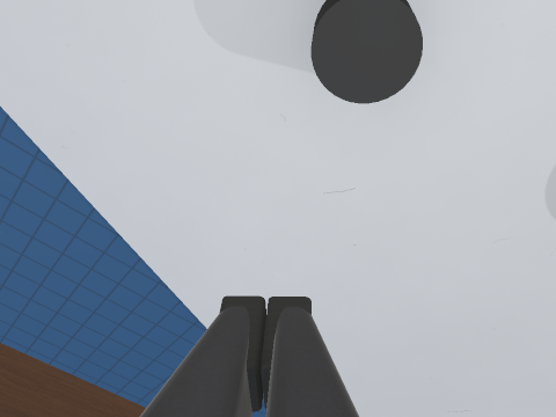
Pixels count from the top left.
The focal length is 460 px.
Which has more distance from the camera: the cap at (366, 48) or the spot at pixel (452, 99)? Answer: The spot at pixel (452, 99)
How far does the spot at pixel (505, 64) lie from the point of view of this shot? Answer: 178 millimetres
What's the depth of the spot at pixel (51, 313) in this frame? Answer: 307 millimetres
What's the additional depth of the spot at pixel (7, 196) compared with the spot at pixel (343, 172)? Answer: 34 millimetres
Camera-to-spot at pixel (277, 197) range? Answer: 229 millimetres
